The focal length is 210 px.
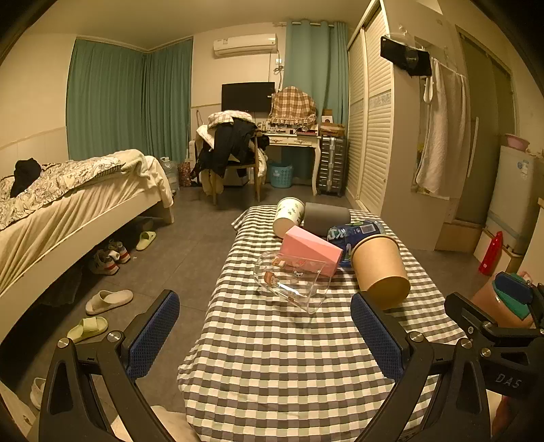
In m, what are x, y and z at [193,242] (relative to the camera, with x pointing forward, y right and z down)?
(1.431, -0.499, 0.068)

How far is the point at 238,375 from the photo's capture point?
0.610 feet

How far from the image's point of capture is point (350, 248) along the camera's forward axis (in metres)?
0.33

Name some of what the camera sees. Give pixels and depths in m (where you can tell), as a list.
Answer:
- clothes-draped chair (231, 153): 1.627 m
- louvred wardrobe (374, 129): 1.474 m
- bed (68, 204)

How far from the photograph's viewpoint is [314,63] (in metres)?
2.02

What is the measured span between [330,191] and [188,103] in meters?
2.47

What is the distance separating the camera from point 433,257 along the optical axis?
4.044 feet

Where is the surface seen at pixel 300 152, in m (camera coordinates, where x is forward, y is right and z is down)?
(2.486, 0.452, -1.018)

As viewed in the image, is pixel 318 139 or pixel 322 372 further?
pixel 318 139

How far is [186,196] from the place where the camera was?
2.33 m

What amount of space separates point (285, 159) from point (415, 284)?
254.5cm

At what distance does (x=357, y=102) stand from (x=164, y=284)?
2.47m

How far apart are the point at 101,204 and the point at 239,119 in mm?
1277

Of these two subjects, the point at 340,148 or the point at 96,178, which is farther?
the point at 340,148

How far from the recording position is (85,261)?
1.03 m

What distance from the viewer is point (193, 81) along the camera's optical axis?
7.952 ft

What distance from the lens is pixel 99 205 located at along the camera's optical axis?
0.91 metres

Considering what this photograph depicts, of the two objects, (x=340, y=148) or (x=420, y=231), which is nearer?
(x=420, y=231)
